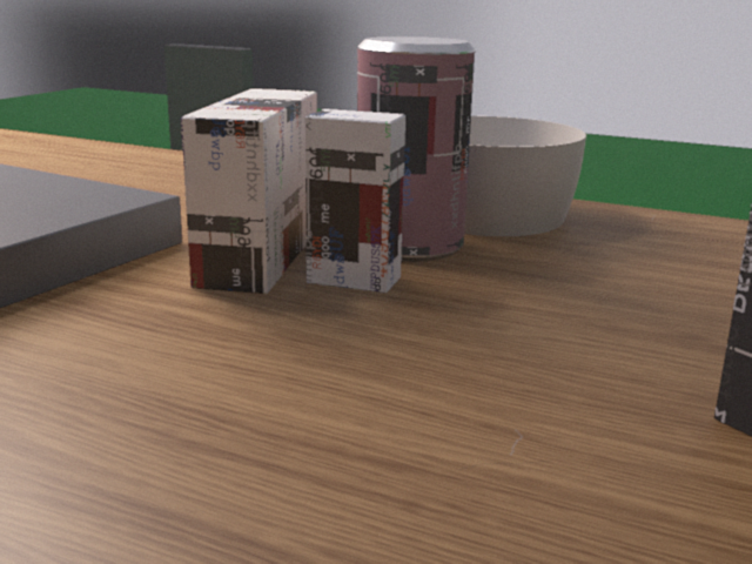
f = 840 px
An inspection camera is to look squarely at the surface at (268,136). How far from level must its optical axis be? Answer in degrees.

0°

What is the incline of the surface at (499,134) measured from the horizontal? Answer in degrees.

87°

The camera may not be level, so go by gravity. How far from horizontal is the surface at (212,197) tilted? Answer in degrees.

90°

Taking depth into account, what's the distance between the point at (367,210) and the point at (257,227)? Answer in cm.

6 cm

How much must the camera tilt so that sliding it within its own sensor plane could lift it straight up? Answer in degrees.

20°

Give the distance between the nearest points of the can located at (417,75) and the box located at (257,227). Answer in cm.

3 cm

